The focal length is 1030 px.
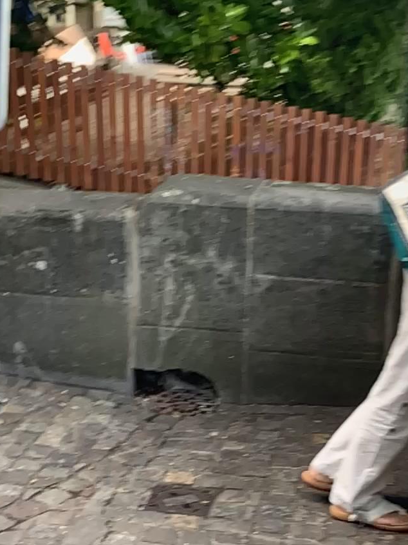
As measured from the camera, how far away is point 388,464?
3069 millimetres

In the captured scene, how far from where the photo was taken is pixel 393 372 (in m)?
2.88

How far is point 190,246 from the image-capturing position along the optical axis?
401cm

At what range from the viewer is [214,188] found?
402 cm

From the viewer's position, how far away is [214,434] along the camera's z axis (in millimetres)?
3732

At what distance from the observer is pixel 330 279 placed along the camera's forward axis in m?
3.93

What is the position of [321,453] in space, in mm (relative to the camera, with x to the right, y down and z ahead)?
(370, 572, 3208)

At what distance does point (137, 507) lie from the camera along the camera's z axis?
3.13 m

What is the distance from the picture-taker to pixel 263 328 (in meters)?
4.03

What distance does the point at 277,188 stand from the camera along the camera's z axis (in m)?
4.00

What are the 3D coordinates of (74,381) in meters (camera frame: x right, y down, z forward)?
(-0.53, 0.45, 4.20)
